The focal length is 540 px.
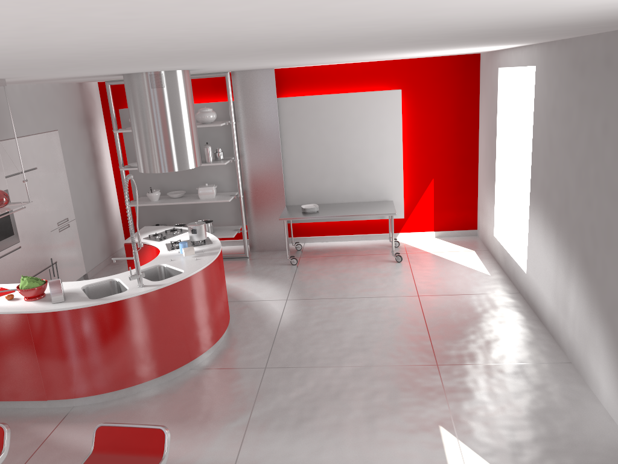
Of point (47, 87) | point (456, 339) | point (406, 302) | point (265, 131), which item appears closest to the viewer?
point (456, 339)

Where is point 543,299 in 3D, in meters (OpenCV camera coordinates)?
(2.25, 0.65, 5.14)

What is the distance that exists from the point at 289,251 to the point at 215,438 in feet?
14.0

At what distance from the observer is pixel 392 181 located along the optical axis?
7.61 m

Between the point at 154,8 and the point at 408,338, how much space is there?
4.46 metres

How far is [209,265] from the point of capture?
493cm

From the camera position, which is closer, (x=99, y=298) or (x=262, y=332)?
(x=99, y=298)

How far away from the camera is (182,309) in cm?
463

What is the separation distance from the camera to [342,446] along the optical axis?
368 cm

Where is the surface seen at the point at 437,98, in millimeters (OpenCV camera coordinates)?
(1812, -1872, 7527)

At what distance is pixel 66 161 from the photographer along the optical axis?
6.96 metres

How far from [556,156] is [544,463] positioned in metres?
2.54

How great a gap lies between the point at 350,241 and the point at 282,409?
432 centimetres

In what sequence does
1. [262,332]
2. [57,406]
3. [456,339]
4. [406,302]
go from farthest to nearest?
[406,302] → [262,332] → [456,339] → [57,406]

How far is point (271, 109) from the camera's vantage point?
740 centimetres

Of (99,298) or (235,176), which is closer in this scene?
(99,298)

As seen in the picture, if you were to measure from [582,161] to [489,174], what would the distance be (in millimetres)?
3054

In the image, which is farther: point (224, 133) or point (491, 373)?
point (224, 133)

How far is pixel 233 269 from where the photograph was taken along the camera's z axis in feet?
24.1

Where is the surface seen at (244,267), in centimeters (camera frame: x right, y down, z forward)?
(-89, 49, 739)

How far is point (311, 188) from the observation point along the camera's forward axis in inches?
305

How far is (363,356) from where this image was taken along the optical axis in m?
4.83

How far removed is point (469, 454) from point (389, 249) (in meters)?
4.33
